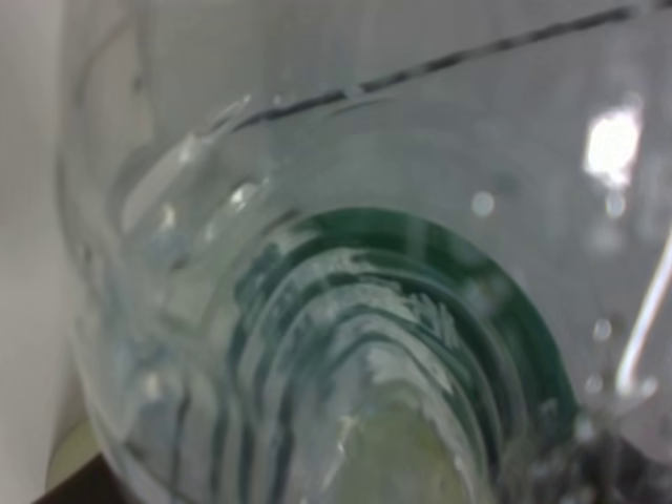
Operator: Estimate how far from the lens point 0,140 is. Give it in cm. Digits only.
Robot: 25.7
Operator: Please report the distance between the lens and point 2,129. Give it in cm. Digits only.
Robot: 25.8
Operator: In the actual world, point 0,140 is how far from point 2,129, in cm? Digits only.
Robot: 0.4
